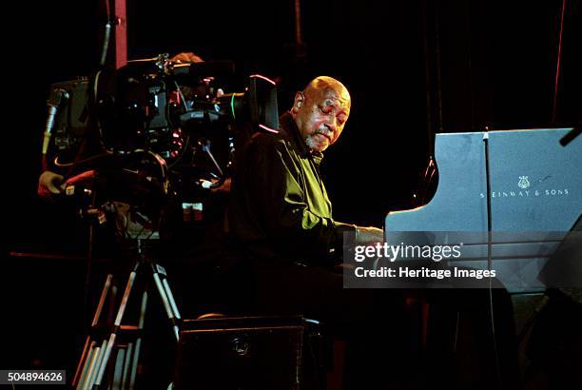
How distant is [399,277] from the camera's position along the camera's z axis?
513 centimetres

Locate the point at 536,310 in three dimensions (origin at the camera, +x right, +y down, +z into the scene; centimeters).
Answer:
(91, 43, 468)

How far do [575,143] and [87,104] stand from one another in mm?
2095

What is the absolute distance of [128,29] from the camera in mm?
9977

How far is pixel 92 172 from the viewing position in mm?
5820

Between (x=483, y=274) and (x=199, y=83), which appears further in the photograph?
(x=199, y=83)

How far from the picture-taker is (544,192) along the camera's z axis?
15.4ft

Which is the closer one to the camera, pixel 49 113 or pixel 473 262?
pixel 473 262

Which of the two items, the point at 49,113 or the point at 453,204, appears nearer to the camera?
the point at 453,204

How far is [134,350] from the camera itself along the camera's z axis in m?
6.04

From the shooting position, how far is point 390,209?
29.9 ft

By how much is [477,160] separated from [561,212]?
0.38m

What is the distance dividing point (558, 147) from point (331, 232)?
1.24 m

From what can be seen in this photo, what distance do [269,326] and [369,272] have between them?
3.34ft

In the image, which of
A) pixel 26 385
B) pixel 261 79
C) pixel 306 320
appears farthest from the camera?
pixel 26 385

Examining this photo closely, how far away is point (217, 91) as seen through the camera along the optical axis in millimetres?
6062

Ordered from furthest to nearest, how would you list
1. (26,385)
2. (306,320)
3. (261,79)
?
(26,385) > (261,79) > (306,320)

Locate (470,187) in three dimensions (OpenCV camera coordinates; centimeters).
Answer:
(68, -3, 482)

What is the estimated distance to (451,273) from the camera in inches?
192

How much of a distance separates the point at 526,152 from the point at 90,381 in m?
2.07

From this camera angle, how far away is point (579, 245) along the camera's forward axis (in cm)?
457

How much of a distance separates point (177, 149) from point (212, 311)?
217 centimetres

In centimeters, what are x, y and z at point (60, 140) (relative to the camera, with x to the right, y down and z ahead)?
(-106, -25, 582)
